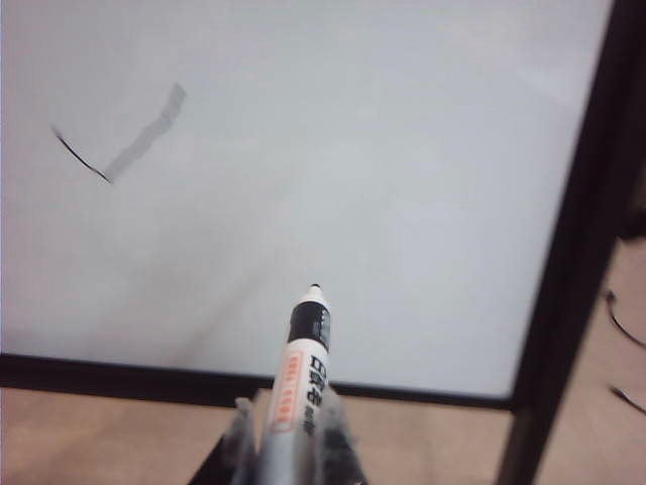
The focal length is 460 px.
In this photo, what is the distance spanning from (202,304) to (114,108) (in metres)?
0.161

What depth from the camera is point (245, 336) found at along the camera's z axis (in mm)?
387

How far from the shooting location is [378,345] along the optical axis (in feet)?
1.214

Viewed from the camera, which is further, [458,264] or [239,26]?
[458,264]

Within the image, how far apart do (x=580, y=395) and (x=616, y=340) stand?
305 mm

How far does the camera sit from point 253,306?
0.370 metres

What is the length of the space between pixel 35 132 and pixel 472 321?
34.5 cm

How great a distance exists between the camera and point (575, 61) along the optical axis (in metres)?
0.252

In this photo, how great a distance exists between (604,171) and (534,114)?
52 mm

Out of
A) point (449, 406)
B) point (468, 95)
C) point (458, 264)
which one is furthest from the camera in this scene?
point (449, 406)

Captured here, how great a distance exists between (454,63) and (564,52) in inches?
2.28

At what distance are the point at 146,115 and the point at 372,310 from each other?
213 millimetres

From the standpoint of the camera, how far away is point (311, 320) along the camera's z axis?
0.467ft

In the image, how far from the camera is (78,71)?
30.0 centimetres

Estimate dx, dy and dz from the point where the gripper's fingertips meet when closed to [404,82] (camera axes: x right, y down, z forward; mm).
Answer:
(53, -131, 176)

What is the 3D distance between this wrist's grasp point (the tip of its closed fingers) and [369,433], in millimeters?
1153

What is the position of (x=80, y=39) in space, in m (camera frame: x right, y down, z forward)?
(-0.157, -0.127, 0.290)

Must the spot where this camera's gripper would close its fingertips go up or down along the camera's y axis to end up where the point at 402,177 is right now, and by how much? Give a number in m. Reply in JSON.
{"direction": "up", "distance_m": 0.079}

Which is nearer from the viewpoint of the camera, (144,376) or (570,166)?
(570,166)

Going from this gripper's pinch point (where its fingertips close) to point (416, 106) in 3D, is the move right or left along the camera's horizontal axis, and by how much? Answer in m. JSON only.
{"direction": "right", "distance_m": 0.062}

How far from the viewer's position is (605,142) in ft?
0.860

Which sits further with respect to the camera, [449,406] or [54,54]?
[449,406]

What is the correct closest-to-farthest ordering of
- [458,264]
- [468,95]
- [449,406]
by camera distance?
[468,95]
[458,264]
[449,406]

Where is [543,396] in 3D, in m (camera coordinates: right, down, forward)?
(0.169, 0.122, 0.362)

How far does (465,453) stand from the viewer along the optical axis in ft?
3.619

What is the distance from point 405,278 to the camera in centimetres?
33.6

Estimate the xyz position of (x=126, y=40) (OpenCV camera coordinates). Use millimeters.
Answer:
(-125, -124, 286)
